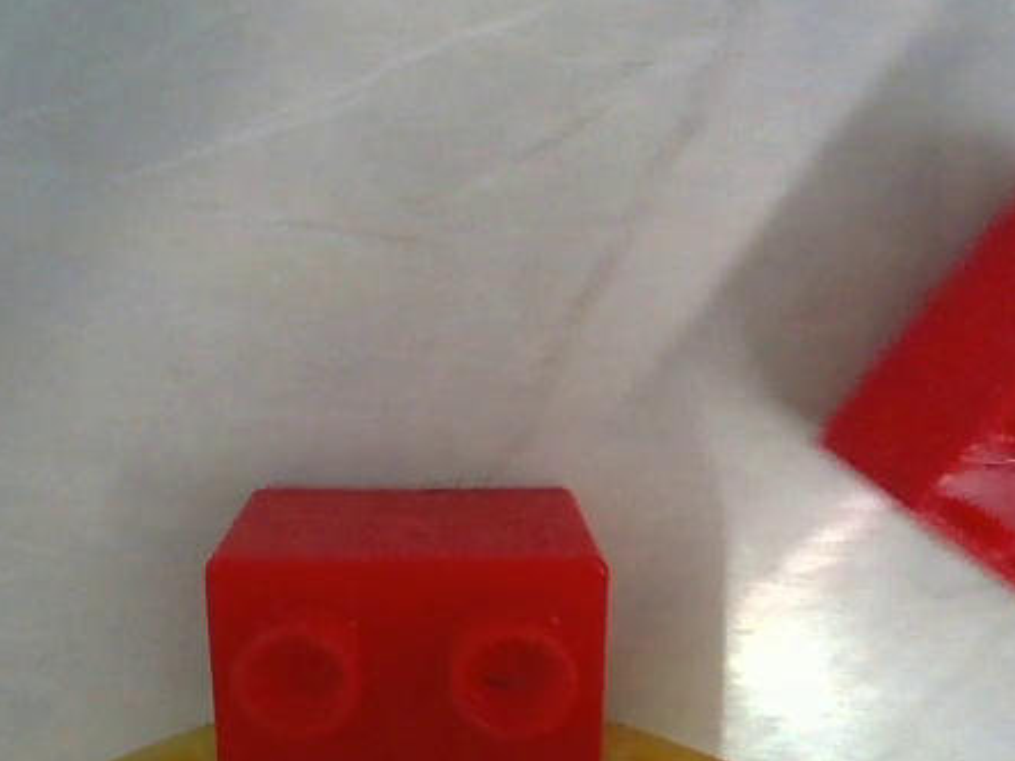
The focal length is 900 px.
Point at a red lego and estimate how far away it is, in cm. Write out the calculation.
Location: (408, 638)
Edges: (218, 735), (600, 735)
Apparent size = 600 - 218 = 382 px
True size ≈ 3.0 cm
Depth = focal length × true size / apparent size = 900 × 3.0 / 382 = 7.1 cm
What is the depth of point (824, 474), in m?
0.09
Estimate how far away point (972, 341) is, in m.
0.07
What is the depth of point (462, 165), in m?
0.08
